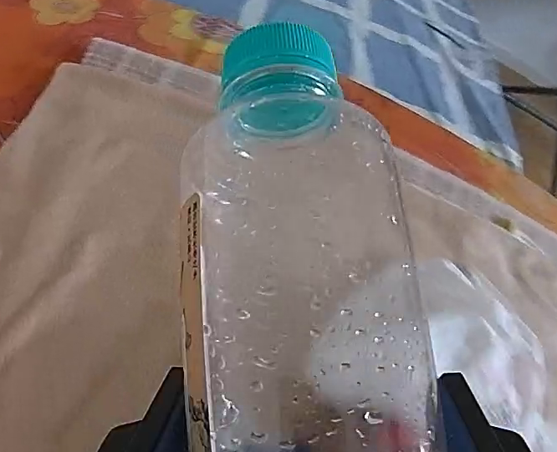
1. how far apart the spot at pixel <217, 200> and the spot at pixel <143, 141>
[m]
0.270
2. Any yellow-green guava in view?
No.
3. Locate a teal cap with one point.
<280, 54>
